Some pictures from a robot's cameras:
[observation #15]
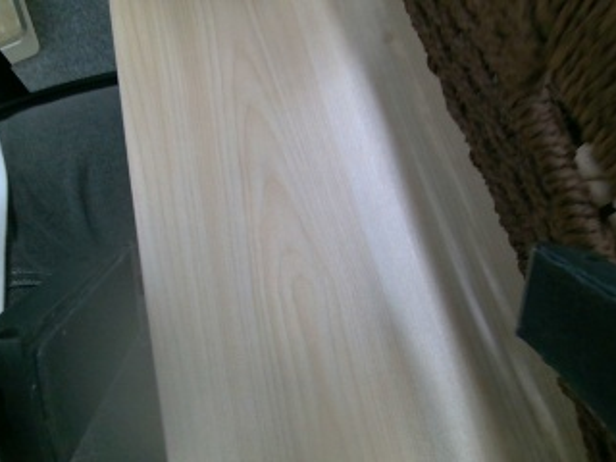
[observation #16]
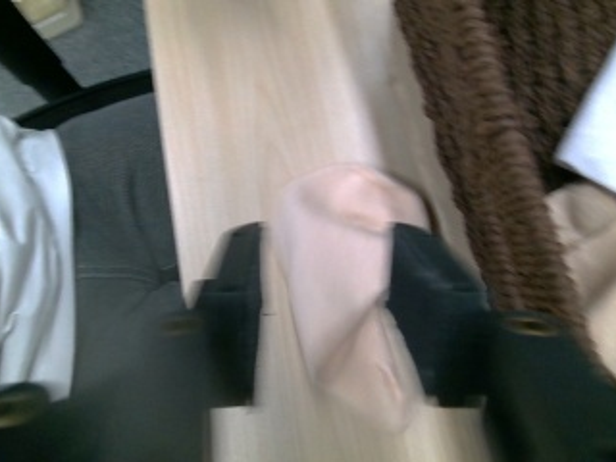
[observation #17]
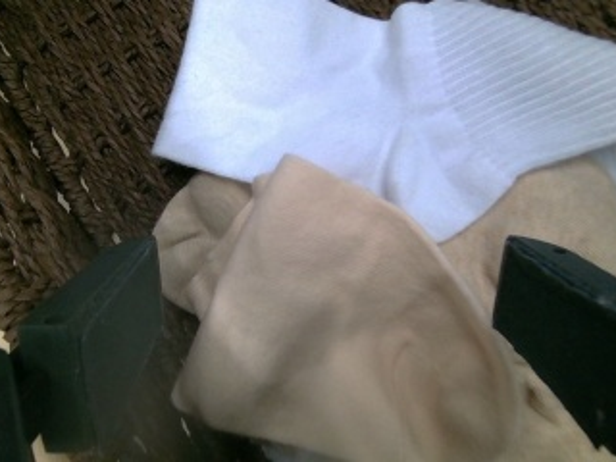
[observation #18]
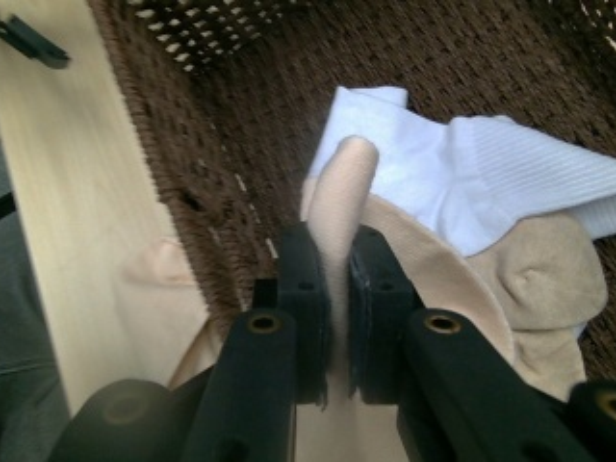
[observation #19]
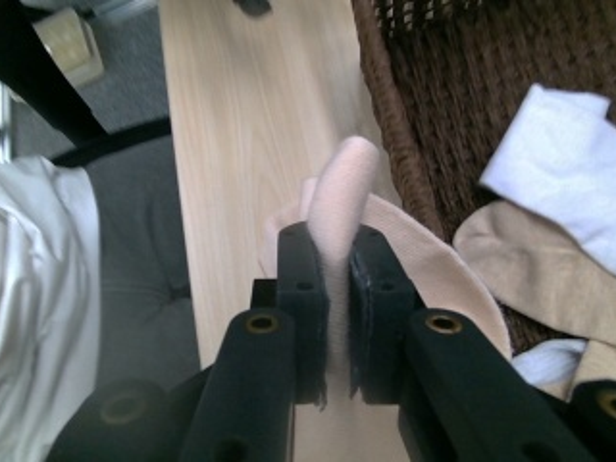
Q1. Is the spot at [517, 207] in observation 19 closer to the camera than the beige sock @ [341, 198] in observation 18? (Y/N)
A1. N

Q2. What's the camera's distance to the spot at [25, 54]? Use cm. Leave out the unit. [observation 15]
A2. 109

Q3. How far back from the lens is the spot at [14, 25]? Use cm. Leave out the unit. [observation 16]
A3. 44

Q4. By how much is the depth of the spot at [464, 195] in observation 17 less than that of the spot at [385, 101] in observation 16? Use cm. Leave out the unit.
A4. 11

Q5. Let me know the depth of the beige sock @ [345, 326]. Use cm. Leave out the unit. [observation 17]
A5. 13

